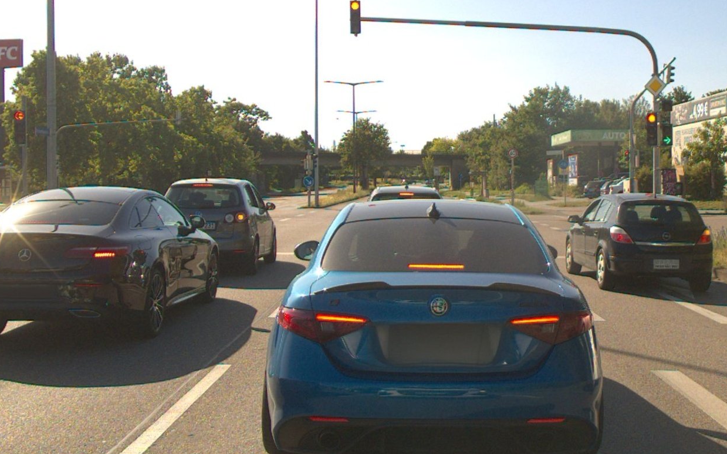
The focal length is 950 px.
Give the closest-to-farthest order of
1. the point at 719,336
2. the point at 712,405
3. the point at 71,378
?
the point at 712,405 → the point at 71,378 → the point at 719,336

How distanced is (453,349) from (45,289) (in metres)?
5.27

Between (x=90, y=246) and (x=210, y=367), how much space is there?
1722mm

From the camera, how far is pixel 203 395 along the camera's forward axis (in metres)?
7.05

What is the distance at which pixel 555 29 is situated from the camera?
2430 centimetres

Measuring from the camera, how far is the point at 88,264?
8.80 metres

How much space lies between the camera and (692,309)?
1193 centimetres

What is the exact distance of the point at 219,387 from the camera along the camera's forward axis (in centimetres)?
743

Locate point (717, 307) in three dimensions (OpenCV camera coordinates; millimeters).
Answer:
(4695, 1018, 12324)

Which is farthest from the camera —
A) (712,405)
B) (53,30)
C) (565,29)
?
(53,30)

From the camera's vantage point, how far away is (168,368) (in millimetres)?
8079

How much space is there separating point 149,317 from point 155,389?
2.13 metres

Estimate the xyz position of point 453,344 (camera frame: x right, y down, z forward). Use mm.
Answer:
(433, 537, 4546)

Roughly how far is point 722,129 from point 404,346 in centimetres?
5212

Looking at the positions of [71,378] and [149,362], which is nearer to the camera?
[71,378]

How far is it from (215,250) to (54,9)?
624 inches

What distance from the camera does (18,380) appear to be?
761 cm

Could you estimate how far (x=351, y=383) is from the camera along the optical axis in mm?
4558

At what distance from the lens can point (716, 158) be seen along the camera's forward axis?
169 ft

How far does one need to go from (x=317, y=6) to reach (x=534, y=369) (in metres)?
58.5

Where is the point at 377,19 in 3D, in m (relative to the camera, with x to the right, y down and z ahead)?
(0.36, -5.15, 24.49)

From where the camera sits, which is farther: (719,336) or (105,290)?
(719,336)
